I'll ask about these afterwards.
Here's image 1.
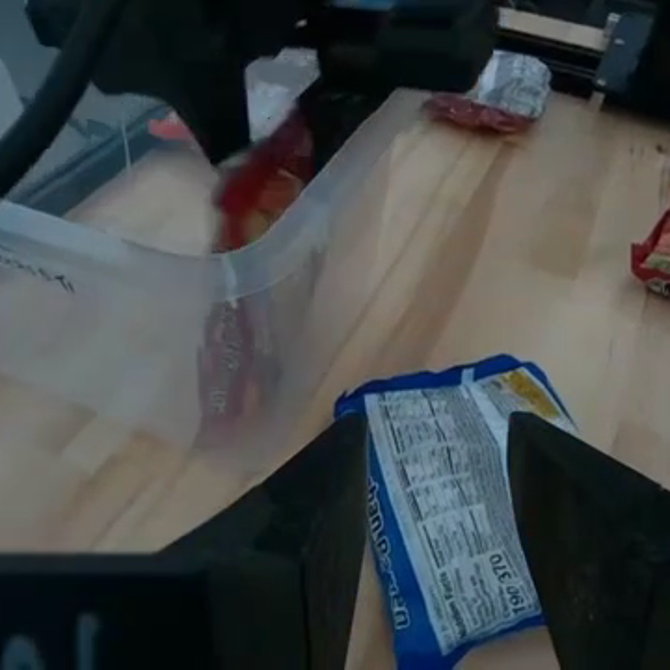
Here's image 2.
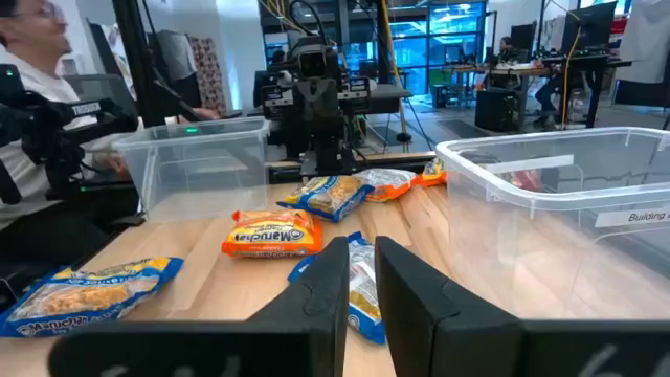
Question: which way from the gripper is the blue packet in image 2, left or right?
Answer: Left.

